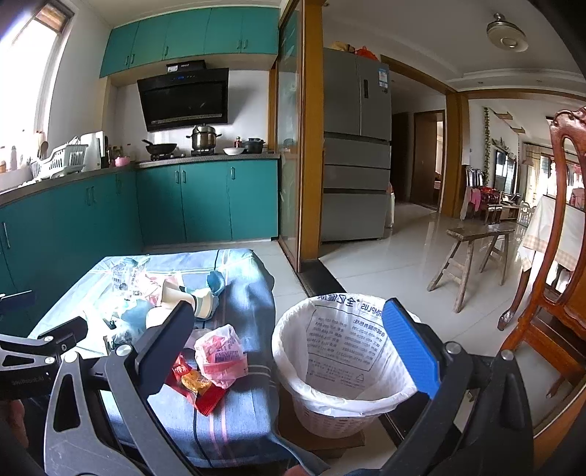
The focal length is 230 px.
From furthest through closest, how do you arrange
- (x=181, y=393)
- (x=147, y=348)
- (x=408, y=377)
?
(x=408, y=377) > (x=181, y=393) > (x=147, y=348)

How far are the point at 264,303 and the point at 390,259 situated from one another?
5.228ft

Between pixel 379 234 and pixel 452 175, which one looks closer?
pixel 379 234

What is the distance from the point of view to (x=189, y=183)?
172.3cm

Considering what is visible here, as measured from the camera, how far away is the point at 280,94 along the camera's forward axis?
5.693 ft

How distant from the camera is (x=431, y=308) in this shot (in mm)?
1086

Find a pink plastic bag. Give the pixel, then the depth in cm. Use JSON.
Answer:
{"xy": [220, 355], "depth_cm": 22.3}

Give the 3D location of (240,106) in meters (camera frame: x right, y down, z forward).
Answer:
(-0.530, -1.382, 2.048)

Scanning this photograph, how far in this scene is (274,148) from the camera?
208.5 cm

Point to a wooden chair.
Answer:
[549, 293]

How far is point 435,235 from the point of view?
2.351 meters

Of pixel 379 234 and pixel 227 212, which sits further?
pixel 379 234

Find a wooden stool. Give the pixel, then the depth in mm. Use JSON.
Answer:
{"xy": [479, 232], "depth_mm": 979}

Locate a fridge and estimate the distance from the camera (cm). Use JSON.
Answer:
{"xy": [355, 147], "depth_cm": 178.4}

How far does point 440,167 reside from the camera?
417.0 centimetres

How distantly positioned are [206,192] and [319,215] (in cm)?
96.0

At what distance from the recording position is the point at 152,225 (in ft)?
5.695

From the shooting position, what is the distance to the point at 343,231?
202.2cm

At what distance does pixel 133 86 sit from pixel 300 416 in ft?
9.664

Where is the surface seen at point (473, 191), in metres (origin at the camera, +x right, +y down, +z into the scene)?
(3.140, -0.790, 2.852)

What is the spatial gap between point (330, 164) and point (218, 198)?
3.215 feet
